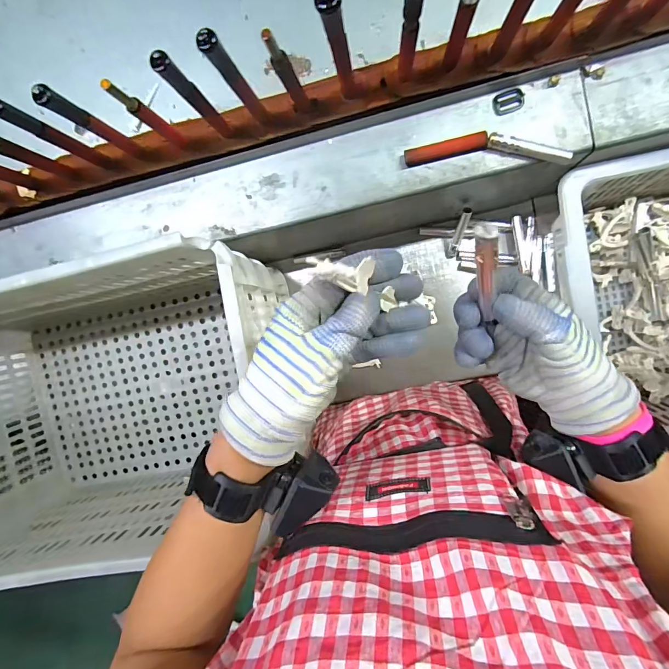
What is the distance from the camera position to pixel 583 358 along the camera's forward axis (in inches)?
11.02

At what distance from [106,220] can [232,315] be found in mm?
257

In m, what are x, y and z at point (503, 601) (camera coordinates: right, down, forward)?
(0.092, 0.145, 0.206)

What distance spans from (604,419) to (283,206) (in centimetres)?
39.9

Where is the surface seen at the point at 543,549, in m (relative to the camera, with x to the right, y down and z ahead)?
(0.128, 0.132, 0.234)

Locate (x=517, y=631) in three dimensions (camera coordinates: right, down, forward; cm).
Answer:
(9.3, 15.0, 19.3)

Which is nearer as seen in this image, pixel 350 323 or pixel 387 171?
pixel 350 323

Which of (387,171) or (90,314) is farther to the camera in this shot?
(90,314)

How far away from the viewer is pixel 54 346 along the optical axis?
2.334 feet

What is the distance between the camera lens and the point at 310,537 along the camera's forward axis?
0.294 metres

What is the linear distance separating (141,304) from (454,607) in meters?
0.653

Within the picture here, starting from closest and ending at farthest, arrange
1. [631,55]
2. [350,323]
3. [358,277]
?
[358,277] → [350,323] → [631,55]

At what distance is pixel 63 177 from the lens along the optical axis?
46.8 cm

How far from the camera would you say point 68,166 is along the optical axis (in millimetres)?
467

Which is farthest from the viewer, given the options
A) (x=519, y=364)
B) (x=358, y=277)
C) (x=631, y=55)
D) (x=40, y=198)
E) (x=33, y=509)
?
(x=33, y=509)

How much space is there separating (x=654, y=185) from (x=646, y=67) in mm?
177

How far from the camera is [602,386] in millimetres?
286

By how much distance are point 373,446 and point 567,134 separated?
0.412 meters

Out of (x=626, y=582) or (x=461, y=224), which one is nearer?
(x=626, y=582)

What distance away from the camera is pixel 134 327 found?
0.689 m

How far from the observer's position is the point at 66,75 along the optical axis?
1.595ft

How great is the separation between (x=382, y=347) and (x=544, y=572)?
0.163 metres

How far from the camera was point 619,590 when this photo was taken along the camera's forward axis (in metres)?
0.214
